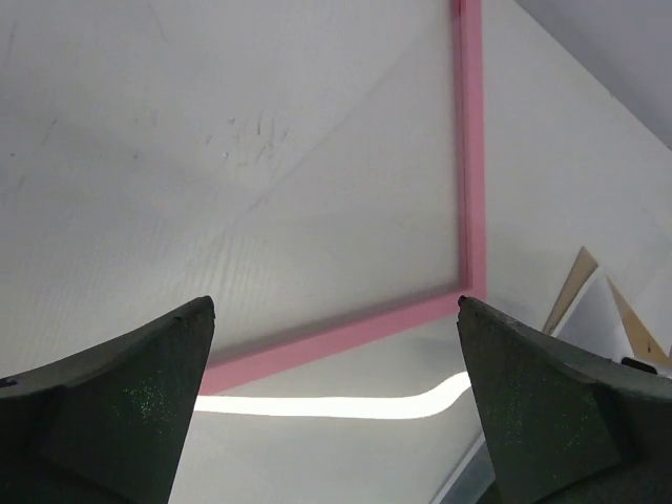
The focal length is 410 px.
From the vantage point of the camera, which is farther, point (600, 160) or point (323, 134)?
point (600, 160)

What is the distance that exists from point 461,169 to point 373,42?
0.145 metres

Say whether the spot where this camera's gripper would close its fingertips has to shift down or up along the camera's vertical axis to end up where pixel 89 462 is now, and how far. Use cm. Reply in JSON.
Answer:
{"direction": "down", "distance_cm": 2.1}

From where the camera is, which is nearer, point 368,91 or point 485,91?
point 368,91

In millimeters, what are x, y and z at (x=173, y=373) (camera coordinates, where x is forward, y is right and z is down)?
(114, -46, 32)

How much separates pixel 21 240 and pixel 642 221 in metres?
0.737

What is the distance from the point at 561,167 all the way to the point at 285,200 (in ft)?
1.168

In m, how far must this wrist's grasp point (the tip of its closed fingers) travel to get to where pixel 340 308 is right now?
0.208

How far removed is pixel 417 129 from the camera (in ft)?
1.215

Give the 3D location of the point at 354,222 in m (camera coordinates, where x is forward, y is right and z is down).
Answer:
(0.350, 0.013, -0.031)

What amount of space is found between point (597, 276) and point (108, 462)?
0.625 meters

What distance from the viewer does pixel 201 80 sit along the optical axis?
27.4cm

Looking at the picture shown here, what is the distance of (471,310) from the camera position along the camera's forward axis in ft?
0.439

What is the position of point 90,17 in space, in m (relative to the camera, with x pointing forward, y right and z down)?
(0.240, -0.146, -0.142)

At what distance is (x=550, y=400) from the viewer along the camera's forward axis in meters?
0.084

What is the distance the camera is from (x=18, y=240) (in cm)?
23.7

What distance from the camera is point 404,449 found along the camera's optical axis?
421 mm

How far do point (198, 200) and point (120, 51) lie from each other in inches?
3.94

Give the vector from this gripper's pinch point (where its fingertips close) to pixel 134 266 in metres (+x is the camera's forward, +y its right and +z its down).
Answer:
(0.120, -0.132, -0.012)

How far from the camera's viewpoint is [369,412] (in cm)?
39.0

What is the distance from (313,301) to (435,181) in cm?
16.4

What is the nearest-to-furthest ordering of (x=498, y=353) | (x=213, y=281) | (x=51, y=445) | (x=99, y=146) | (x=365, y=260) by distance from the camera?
(x=51, y=445) < (x=498, y=353) < (x=99, y=146) < (x=213, y=281) < (x=365, y=260)

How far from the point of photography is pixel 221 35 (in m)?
0.277

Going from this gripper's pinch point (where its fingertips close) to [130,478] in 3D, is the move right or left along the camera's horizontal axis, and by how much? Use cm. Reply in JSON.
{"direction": "left", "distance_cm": 4.5}

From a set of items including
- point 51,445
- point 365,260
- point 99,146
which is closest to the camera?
point 51,445

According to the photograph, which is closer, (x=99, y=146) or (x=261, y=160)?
(x=99, y=146)

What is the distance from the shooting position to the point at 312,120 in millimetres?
318
